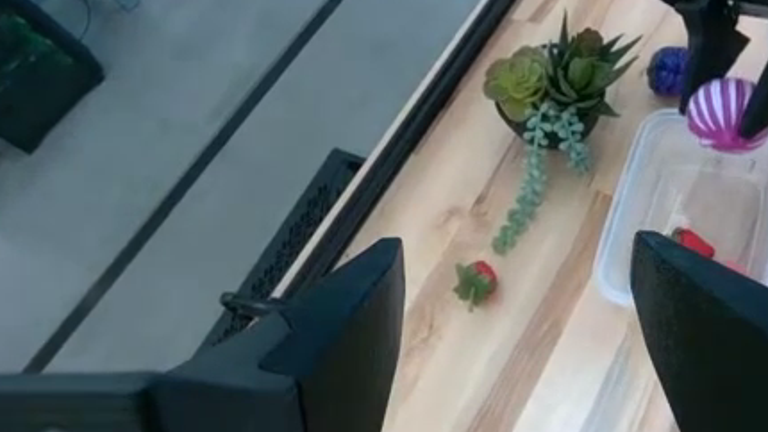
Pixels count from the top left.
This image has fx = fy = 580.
Operator: To drag the red strawberry near (x=477, y=277) away from the tupperware, should I pull it leftward in the picture? Answer in JSON.
Robot: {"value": "yes"}
Operator: If this photo were rotated 90 degrees counterclockwise, would the succulent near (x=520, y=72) be below or above the pink ball? Answer in JSON.
Robot: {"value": "below"}
Operator: To slide the red strawberry near (x=477, y=277) away from the pink ball, which way should I push it, left or right, from the camera's view? Answer in JSON.
Robot: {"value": "left"}
Operator: For someone standing behind the camera and looking the same way, is the tupperware to their left or right? Answer in JSON.
Robot: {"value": "right"}
Operator: The succulent would vanish from the frame earliest under a pan in which direction, left or right? Answer in JSON.
Robot: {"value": "left"}
